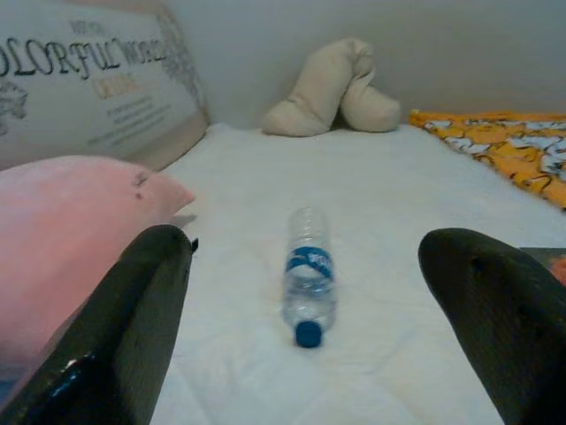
Operator: Estimate how far from the lens the surface at (203, 257) is.
(A) 7.3 in
(B) 35.4 in
(C) 20.9 in
(D) 12.3 in
Robot: (C)
Operator: Less than 40 in from the camera: is that where the surface at (15, 189) is?
(A) No
(B) Yes
Robot: (B)
Operator: What is the direct line distance between the surface at (510, 138) and the surface at (172, 104)?
(A) 39.1 in
(B) 27.2 in
Robot: (A)
